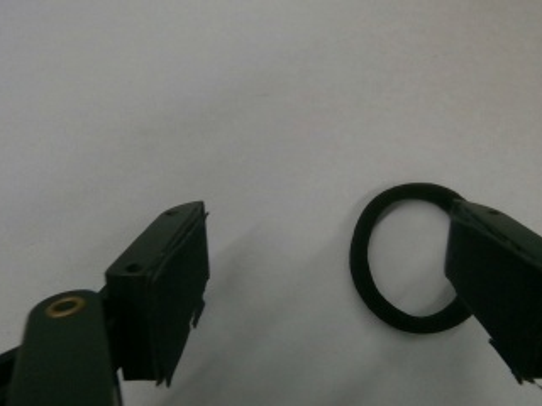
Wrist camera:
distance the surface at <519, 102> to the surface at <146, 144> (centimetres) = 14.8
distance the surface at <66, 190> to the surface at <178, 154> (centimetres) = 4.1
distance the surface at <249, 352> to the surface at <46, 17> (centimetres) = 17.1
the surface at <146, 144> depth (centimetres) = 14.1
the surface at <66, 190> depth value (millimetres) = 134
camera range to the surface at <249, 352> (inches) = 4.3
